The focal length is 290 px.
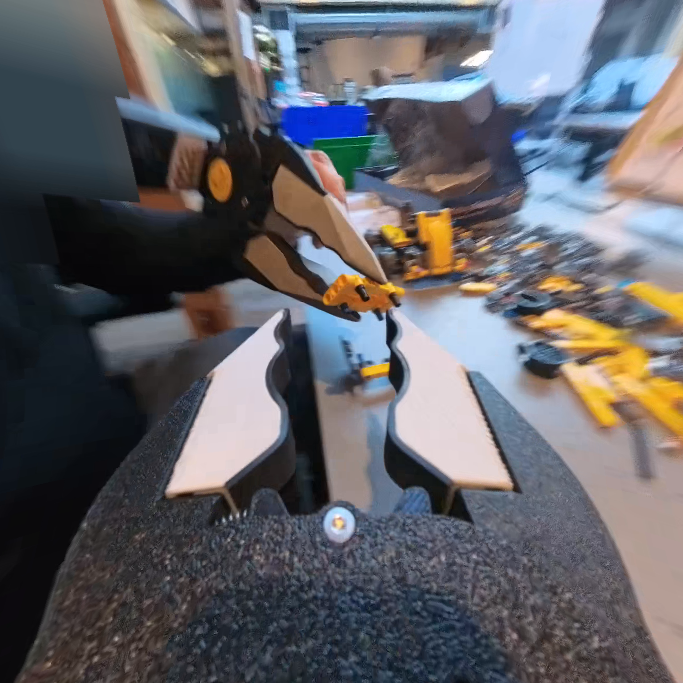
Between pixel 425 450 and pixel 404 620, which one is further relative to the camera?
pixel 425 450

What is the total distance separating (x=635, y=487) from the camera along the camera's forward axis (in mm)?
177

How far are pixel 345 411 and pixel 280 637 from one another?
193mm

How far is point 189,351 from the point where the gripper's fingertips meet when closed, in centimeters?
33.3

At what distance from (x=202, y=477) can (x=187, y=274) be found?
34.0 centimetres

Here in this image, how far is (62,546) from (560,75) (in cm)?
414.4

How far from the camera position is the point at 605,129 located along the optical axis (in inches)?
68.08

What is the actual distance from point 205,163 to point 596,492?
0.341 meters

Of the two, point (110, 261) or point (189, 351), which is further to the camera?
point (189, 351)

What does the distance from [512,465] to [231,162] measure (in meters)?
0.235

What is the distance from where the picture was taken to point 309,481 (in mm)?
197

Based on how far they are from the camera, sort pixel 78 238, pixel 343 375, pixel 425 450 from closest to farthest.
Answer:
pixel 425 450
pixel 343 375
pixel 78 238

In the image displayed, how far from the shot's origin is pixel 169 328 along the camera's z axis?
4.884 feet

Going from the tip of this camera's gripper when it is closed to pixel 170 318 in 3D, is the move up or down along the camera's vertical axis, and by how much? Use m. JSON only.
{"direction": "up", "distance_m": 0.113}

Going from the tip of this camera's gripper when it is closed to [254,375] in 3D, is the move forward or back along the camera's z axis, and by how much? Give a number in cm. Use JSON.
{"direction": "back", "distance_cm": 6.0}

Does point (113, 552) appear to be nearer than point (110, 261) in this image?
Yes

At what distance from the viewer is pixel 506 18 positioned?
2.298 m

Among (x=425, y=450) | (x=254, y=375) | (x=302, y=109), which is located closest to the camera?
(x=425, y=450)

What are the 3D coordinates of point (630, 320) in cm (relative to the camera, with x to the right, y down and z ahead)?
(26.7, -1.9, 26.5)

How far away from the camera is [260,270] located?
0.211 metres

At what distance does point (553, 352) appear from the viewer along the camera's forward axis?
24.8 cm

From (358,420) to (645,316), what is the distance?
0.312 metres

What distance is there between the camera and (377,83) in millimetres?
1540

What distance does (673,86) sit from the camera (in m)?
0.427

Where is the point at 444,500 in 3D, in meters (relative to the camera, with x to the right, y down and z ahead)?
(0.023, 0.036, 0.064)

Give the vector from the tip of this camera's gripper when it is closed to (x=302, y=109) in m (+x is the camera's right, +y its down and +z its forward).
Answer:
(-0.128, -0.742, 0.782)

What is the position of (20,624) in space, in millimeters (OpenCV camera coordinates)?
(-191, 168, 170)
